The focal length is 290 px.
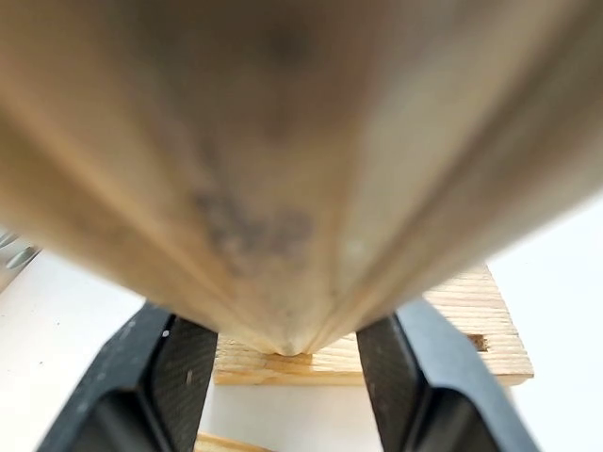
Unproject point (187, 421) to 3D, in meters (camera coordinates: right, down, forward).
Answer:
(-0.026, 0.045, 0.071)

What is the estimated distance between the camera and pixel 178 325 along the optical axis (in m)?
0.07

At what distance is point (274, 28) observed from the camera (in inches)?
1.04

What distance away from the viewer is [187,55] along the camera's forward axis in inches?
1.09

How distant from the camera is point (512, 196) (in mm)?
38

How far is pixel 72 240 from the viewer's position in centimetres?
4.1

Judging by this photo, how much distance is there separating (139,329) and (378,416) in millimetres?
64

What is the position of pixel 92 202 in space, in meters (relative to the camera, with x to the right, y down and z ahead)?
(-0.027, -0.005, 0.038)

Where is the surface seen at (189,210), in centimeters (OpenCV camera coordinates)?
(-1.5, -0.4, 4.1)

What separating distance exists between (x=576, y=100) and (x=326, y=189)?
0.03 m

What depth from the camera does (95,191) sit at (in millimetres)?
37

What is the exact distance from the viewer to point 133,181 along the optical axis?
0.04m

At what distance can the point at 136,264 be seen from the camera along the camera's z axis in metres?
0.05

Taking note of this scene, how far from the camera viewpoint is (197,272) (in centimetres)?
5.2

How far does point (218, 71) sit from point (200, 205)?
0.02m

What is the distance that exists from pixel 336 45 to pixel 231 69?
0.034 ft

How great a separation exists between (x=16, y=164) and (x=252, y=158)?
27 mm

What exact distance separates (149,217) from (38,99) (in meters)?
0.02
